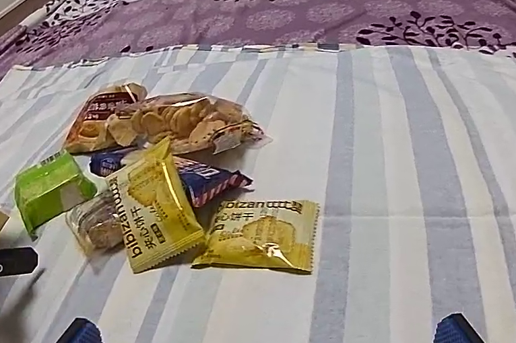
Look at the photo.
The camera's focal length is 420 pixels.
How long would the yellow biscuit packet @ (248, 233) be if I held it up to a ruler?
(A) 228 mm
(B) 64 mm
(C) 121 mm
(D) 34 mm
B
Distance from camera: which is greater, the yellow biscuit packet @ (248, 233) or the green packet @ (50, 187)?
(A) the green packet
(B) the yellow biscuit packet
A
